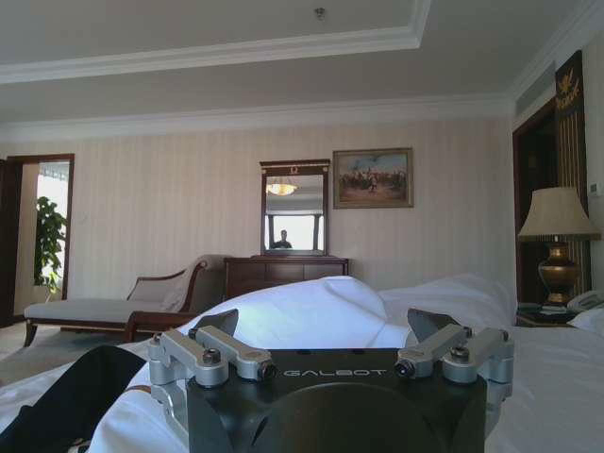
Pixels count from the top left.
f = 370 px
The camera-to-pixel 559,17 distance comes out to 2.49 m.
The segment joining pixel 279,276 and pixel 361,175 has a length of 1.33 m.
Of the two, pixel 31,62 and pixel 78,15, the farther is pixel 31,62.
